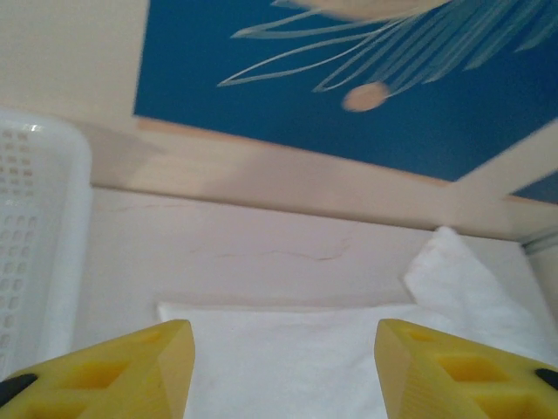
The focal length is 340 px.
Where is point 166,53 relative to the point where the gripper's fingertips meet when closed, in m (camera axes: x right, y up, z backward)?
(-0.083, 0.146, -0.152)

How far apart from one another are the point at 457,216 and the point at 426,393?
0.586 meters

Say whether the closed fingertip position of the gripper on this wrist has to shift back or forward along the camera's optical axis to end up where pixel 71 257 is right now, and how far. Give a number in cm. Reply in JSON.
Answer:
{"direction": "forward", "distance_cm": 15.2}

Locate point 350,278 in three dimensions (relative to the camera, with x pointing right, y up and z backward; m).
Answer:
(0.098, -0.097, -0.478)

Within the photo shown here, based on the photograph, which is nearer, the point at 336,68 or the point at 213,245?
the point at 336,68

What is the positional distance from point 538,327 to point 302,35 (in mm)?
672

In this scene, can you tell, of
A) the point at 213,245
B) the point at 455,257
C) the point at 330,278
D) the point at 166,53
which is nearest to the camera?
the point at 166,53

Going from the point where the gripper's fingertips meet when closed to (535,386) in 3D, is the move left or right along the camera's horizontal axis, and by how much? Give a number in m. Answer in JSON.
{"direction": "right", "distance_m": 0.043}

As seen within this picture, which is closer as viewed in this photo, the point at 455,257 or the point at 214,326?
the point at 214,326

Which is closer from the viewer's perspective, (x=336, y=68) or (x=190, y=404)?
(x=336, y=68)

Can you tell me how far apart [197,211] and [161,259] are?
7.5 cm

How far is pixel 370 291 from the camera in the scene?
0.483 meters

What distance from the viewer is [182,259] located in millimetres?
387

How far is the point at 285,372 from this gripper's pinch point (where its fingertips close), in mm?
322

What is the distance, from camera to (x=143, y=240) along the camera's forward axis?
378mm

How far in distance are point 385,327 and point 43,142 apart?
12.02 inches

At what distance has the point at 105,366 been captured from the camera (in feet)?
0.238

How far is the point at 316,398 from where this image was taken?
1.249 feet

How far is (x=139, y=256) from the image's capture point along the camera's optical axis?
369 mm

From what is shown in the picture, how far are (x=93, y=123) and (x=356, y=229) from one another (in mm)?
376

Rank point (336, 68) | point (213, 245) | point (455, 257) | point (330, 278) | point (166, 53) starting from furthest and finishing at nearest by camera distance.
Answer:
1. point (455, 257)
2. point (330, 278)
3. point (213, 245)
4. point (336, 68)
5. point (166, 53)

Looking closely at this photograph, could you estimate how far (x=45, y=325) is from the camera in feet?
0.737

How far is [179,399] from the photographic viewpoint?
0.083m

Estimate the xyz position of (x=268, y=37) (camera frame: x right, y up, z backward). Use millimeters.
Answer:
(-8, 122, -244)

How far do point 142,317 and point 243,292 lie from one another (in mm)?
113

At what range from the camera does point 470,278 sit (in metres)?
0.592

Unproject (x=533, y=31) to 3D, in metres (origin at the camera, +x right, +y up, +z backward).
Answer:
(0.197, 0.137, -0.264)
